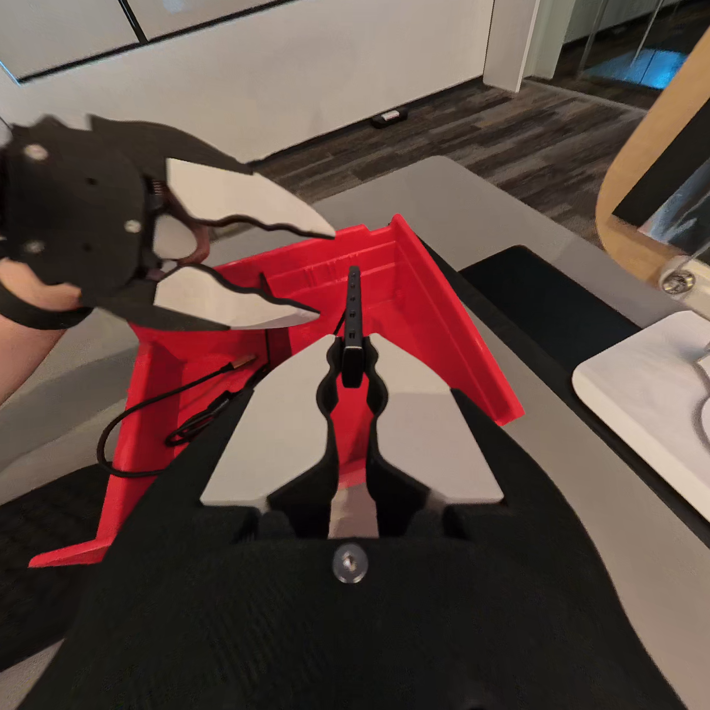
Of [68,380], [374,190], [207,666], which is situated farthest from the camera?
[374,190]

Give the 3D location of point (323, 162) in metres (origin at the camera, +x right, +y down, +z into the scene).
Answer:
(-0.241, -1.450, 2.240)

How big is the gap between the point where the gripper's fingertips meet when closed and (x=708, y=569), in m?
0.274

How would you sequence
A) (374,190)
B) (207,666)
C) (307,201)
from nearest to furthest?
(207,666) → (374,190) → (307,201)

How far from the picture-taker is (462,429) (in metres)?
0.081

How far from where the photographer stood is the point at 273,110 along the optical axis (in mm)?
2149

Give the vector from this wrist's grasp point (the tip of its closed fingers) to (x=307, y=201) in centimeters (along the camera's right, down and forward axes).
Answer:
(-31.1, -99.2, 179.7)

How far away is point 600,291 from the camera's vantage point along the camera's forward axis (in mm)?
322

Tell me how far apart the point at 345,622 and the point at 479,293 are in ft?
1.164

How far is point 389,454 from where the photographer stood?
74mm

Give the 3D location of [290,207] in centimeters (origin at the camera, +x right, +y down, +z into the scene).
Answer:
(-3.7, -8.4, 17.0)

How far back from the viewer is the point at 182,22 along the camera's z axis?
5.669 feet

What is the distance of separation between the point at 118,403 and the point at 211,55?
2502 millimetres

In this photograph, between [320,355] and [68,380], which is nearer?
[320,355]

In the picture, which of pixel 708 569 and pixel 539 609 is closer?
pixel 539 609

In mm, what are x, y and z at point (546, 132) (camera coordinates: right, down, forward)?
(1272, -1480, 1979)

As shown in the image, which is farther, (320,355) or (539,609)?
(320,355)

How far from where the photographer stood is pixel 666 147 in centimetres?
15.6

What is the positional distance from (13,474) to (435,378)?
0.447 m

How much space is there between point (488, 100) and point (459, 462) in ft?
10.843

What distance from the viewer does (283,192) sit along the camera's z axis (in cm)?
16.7

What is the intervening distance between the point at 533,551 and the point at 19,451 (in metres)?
0.482

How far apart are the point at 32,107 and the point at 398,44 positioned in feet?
7.783

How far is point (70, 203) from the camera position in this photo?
13.8 centimetres

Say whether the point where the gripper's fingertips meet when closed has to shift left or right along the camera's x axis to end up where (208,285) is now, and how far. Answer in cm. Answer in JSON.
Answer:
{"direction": "left", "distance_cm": 8.1}

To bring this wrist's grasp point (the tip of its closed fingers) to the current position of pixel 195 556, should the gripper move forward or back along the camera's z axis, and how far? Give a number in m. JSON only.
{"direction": "back", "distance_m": 0.091}

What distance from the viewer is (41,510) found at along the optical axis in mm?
262
